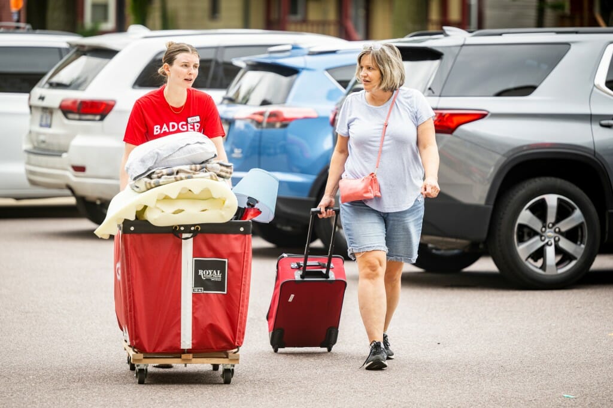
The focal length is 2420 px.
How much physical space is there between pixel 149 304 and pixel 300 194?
9.20m

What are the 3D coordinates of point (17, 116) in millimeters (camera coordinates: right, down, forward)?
(-3250, -978, 27219)

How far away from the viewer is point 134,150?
11727mm

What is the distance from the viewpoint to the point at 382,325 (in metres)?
12.9

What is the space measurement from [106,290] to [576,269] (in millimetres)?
3559

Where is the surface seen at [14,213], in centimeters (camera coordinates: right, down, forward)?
(-370, 13, 3075)

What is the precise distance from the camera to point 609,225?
58.7ft

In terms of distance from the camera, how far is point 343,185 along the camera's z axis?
1295cm

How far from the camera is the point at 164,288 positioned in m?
11.6

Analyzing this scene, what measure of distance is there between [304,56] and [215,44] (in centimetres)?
359

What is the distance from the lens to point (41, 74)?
28.0 m

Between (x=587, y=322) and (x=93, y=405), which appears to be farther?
(x=587, y=322)

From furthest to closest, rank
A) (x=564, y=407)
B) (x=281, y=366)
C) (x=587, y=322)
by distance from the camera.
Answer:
(x=587, y=322) → (x=281, y=366) → (x=564, y=407)

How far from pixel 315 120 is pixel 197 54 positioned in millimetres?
8190

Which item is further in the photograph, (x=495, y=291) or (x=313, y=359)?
(x=495, y=291)

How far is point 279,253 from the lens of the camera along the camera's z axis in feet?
76.1

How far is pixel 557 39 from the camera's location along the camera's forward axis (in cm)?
1805

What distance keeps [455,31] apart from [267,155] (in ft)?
9.53

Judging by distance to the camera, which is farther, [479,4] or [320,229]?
[479,4]

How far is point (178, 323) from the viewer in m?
11.7

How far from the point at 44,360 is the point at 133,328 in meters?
1.62

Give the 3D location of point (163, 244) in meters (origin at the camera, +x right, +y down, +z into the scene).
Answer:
(-0.68, 0.19, 11.56)

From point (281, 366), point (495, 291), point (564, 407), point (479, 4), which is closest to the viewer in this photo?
point (564, 407)
